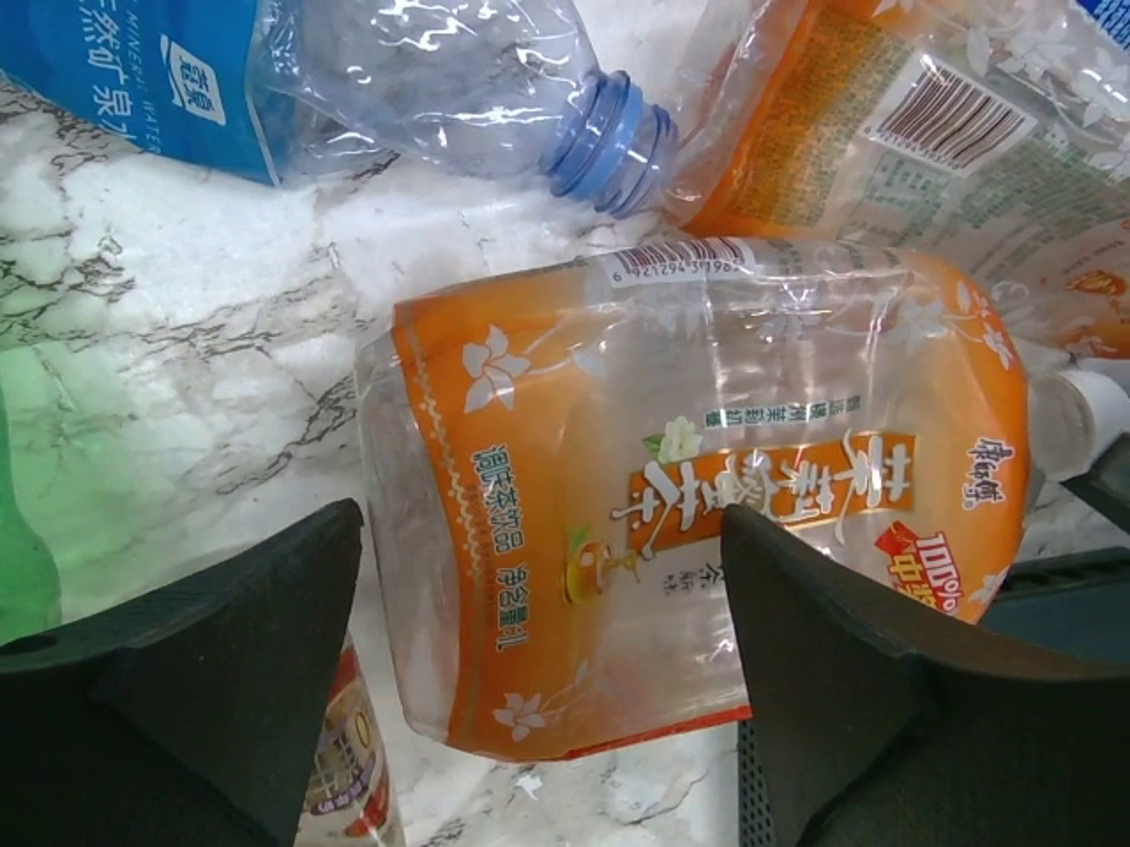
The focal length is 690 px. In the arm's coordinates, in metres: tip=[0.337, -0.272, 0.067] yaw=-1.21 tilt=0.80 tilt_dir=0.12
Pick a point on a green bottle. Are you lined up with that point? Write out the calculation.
Green bottle: pixel (29, 574)
Where the gripper would land if lowered straight down: (539, 519)
Error right in the image ~ -0.105 m
Error up in the image ~ -0.010 m
Image right, in the arm's axes = (cos(yaw), sin(yaw)) = (cos(-1.21), sin(-1.21)) = (0.353, -0.936)
Image up, in the arm's axes = (-sin(yaw), cos(yaw)) = (0.936, 0.353)
Move = error right * image right + error up * image up = -0.105 * (0.353, -0.936) + (-0.010) * (0.936, 0.353) = (-0.046, 0.095) m
Goal = tip + move = (0.337, -0.272) + (-0.046, 0.095) = (0.291, -0.177) m
Length of the move = sqrt((-0.046)**2 + 0.095**2) = 0.106 m
Lined up (within 0.02 m)? 0.106 >= 0.02, so no
